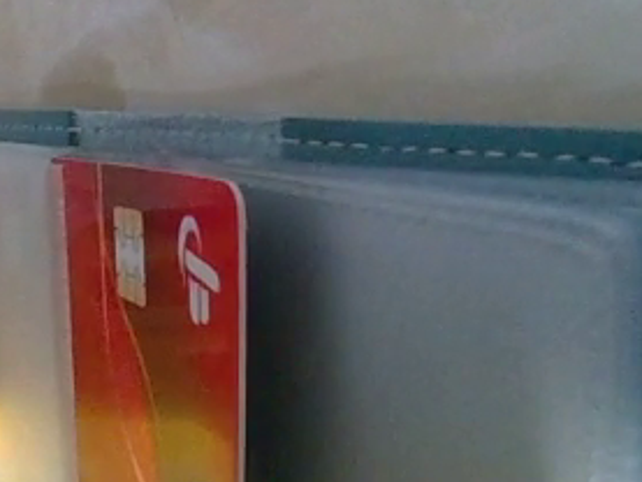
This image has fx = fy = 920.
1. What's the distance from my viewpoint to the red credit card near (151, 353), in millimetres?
101 mm
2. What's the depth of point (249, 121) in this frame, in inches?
4.1 in
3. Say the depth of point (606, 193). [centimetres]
7.2 cm
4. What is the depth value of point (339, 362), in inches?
3.6 in
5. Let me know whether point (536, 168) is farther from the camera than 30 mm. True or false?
True
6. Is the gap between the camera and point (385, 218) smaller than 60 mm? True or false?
False
